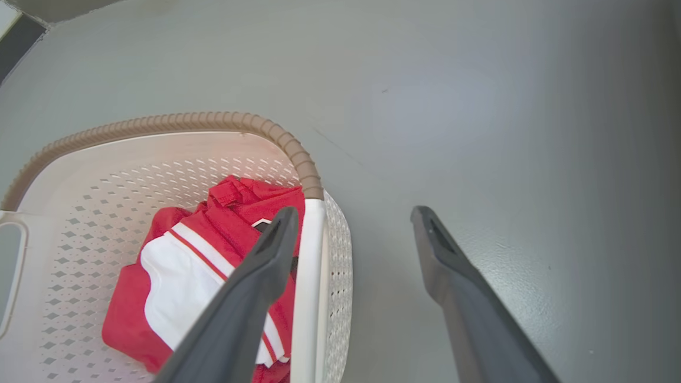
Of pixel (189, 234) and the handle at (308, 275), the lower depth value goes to the handle at (308, 275).
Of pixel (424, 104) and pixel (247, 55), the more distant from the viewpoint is pixel (247, 55).
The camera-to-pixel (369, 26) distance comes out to 14.1 in.
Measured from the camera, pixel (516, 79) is 11.2 in away.
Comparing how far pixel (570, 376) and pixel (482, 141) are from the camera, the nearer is pixel (570, 376).
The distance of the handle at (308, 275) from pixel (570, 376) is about 8.9 in.
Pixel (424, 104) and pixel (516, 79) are 3.6 in apart.
